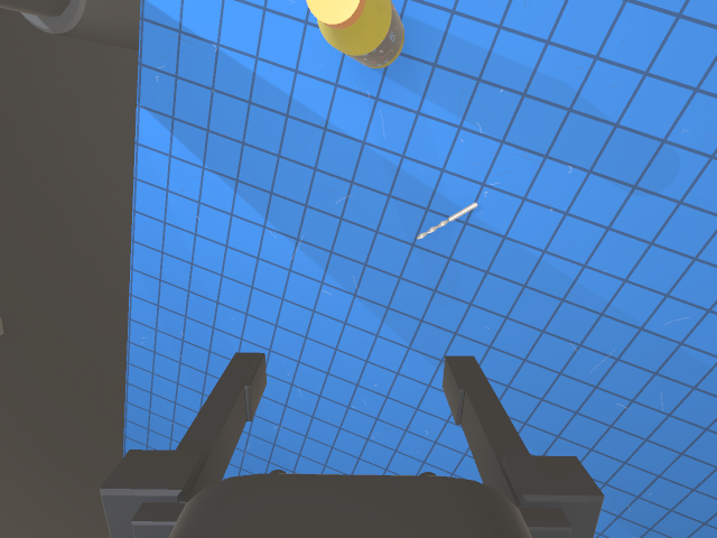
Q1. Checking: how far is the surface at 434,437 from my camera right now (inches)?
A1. 18.6

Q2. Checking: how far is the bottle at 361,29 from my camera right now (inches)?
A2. 8.6

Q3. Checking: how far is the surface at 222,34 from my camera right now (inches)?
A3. 13.5

